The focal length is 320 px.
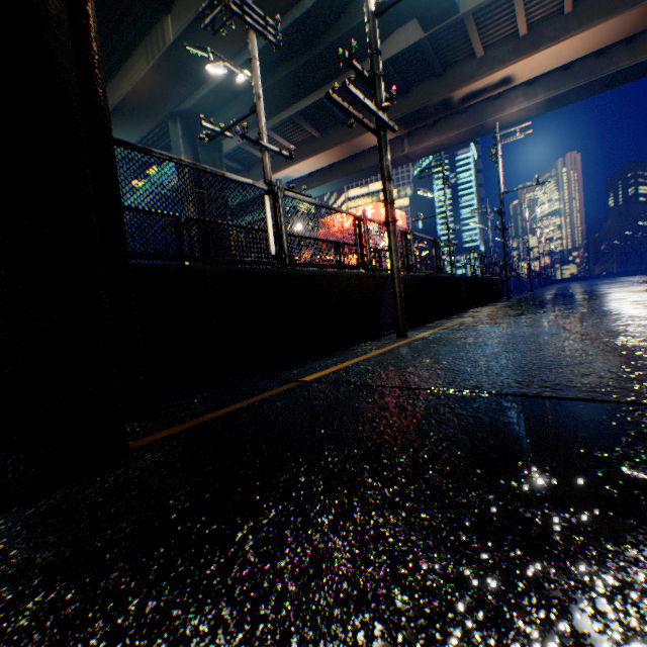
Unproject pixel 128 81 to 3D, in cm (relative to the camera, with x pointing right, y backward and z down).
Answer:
(-1074, -1786, -1337)

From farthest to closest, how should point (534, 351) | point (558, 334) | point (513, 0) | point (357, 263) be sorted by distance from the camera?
point (513, 0)
point (357, 263)
point (558, 334)
point (534, 351)

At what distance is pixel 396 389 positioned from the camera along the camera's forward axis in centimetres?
273

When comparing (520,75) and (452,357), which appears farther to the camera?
(520,75)

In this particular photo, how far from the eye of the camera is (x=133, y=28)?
52.3 ft

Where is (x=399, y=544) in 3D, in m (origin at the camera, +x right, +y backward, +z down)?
(0.24, -1.01, 0.69)

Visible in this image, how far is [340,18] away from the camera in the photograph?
47.4 ft

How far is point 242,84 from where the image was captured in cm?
1770

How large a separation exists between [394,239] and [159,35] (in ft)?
59.8

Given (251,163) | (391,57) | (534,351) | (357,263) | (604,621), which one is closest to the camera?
(604,621)

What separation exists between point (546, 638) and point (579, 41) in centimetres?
2478

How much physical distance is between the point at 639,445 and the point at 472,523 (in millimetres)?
990

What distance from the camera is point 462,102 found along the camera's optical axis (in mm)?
20344

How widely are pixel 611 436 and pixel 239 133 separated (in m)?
8.43

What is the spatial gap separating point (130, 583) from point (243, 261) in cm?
373

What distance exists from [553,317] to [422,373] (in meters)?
5.33

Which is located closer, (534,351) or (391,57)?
(534,351)

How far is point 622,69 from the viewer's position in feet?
61.9

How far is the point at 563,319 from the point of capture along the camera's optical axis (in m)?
6.28

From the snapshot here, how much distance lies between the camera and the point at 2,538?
1.27 meters

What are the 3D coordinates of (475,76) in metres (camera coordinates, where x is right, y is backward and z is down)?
(8.73, -18.56, -14.18)

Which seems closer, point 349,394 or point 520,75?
point 349,394

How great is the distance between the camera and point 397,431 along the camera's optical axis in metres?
1.88
